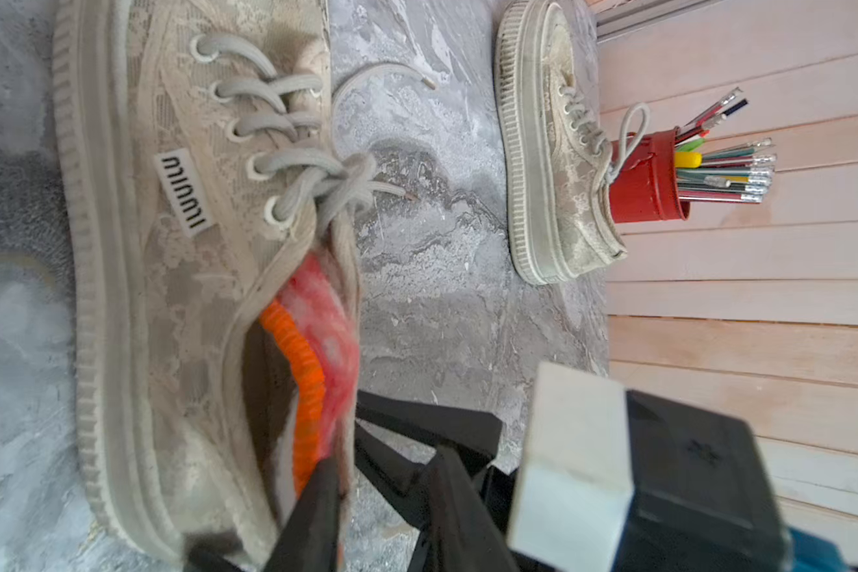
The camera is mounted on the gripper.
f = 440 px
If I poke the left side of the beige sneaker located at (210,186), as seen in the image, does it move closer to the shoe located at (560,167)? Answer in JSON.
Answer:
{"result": "yes"}
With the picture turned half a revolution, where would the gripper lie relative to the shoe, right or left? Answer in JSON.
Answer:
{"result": "right"}
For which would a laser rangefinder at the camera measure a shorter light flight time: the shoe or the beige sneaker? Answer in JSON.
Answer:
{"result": "the beige sneaker"}
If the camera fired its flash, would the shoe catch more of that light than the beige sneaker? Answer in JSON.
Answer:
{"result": "no"}
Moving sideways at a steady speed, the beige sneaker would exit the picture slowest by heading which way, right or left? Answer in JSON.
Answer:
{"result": "right"}
